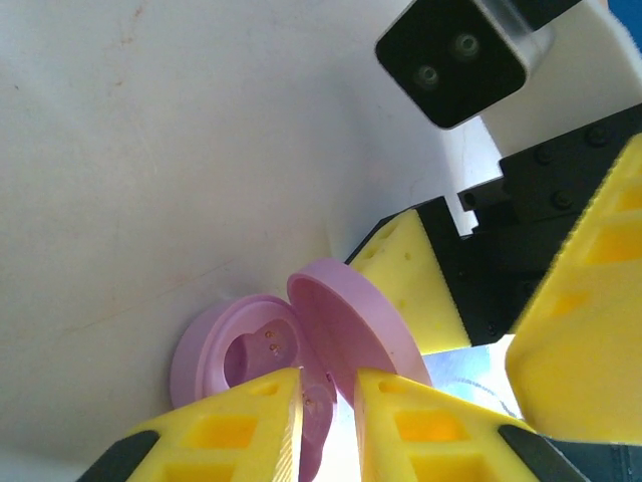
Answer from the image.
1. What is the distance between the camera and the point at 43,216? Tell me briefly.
The camera is separated from the point at 43,216 by 79 millimetres.
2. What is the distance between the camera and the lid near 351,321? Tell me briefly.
The camera is separated from the lid near 351,321 by 92 millimetres.
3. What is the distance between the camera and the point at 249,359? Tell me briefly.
The camera is separated from the point at 249,359 by 106 millimetres.
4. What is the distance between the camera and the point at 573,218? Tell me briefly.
The camera is separated from the point at 573,218 by 125 millimetres.
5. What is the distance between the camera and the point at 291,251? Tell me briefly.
The camera is separated from the point at 291,251 by 139 millimetres.
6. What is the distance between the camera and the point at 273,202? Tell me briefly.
The camera is separated from the point at 273,202 by 134 millimetres.
